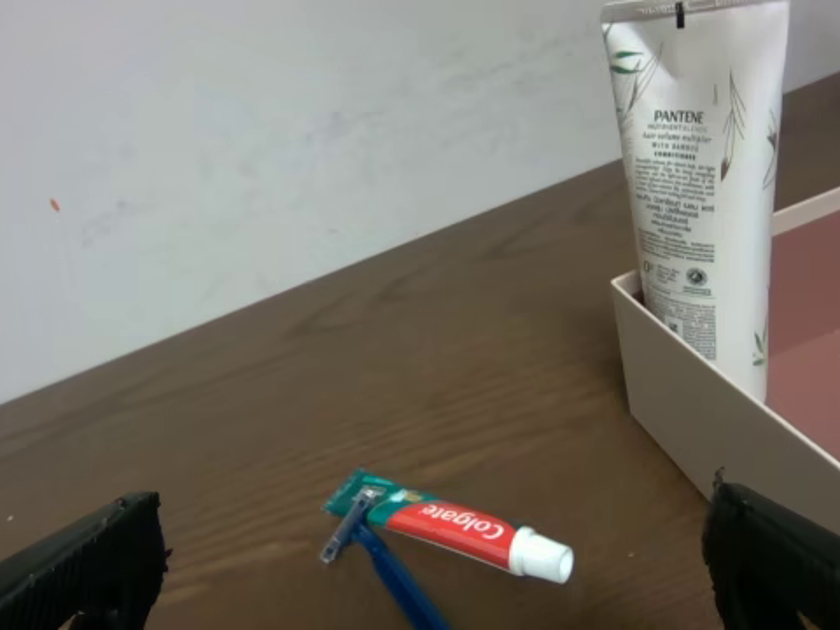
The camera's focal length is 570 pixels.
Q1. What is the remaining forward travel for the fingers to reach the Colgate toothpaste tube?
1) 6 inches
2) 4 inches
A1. 1)

